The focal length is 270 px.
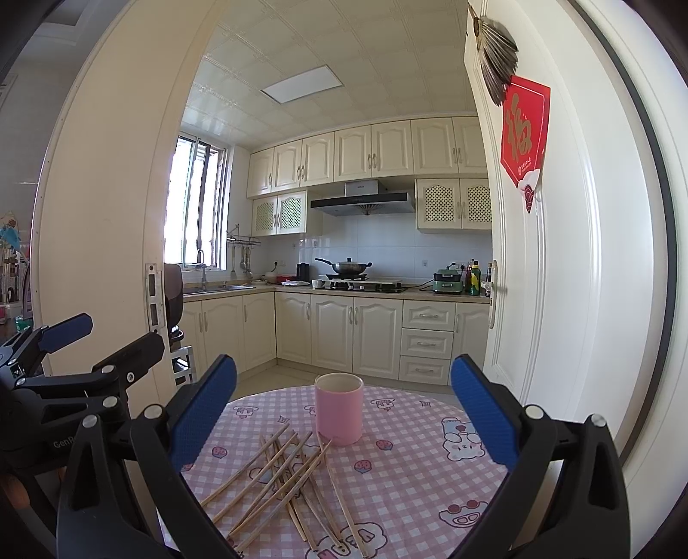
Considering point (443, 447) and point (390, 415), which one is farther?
point (390, 415)

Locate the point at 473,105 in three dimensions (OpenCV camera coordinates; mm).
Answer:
(1067, -1427, 1637)

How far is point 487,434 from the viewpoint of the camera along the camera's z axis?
76 mm

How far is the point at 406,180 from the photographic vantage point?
2.145m

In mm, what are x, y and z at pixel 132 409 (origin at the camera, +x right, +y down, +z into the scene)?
(-399, 244, 336)

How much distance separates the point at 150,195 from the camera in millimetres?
390

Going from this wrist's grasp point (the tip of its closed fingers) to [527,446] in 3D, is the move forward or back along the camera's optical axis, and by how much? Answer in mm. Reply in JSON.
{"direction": "back", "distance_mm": 76}

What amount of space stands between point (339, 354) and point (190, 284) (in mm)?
1498

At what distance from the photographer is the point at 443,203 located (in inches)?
79.91

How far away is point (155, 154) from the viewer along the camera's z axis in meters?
0.382

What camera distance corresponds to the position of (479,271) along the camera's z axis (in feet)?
6.214

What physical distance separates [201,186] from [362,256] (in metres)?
1.803

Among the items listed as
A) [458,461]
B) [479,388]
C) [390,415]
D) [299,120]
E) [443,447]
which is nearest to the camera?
[479,388]

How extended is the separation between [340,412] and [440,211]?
200.8 cm

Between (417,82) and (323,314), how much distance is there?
6.622ft

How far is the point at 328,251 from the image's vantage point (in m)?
2.787

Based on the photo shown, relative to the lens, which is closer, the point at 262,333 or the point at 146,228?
the point at 146,228

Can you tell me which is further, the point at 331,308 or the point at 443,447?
the point at 331,308

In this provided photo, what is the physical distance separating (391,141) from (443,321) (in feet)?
5.115

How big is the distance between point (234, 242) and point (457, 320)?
2284mm

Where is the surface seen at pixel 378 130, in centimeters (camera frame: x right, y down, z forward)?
(31.6, -133.9, 210.5)

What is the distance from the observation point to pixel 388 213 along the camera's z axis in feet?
8.152

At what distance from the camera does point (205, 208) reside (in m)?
2.404

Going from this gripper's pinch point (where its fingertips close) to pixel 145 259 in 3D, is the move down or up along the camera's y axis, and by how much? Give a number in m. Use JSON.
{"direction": "up", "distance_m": 0.075}

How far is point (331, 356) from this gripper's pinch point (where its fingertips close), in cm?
220.8

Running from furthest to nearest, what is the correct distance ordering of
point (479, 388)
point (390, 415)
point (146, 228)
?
point (390, 415)
point (146, 228)
point (479, 388)

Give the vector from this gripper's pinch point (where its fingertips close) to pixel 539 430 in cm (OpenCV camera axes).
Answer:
(6.2, 1.2, -7.2)
